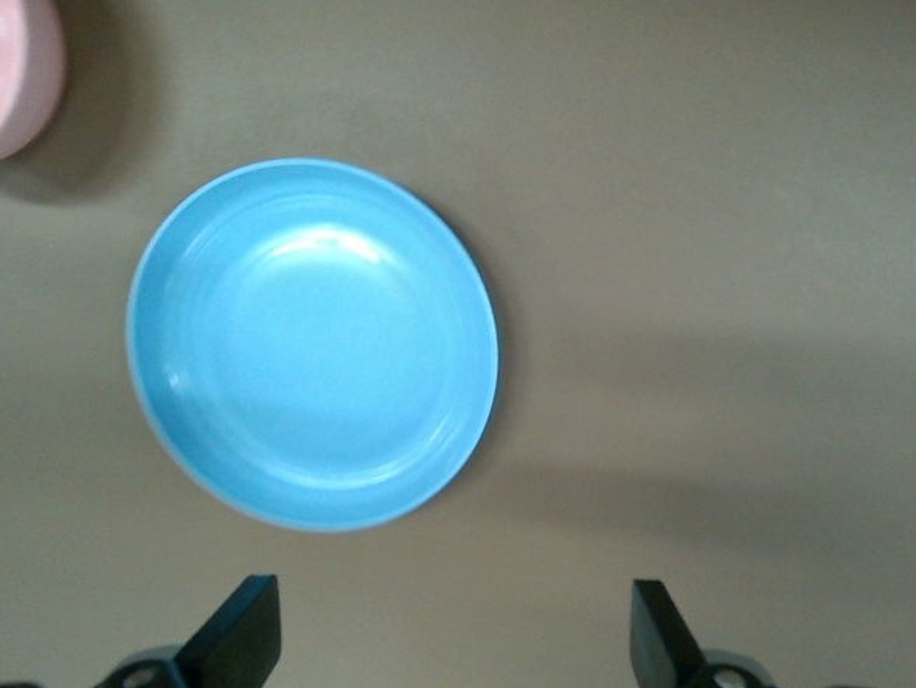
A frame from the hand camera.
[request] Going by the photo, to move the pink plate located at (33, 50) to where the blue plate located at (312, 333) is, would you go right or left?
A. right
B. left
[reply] A
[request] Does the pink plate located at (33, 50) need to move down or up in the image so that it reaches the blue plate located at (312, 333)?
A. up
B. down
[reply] B
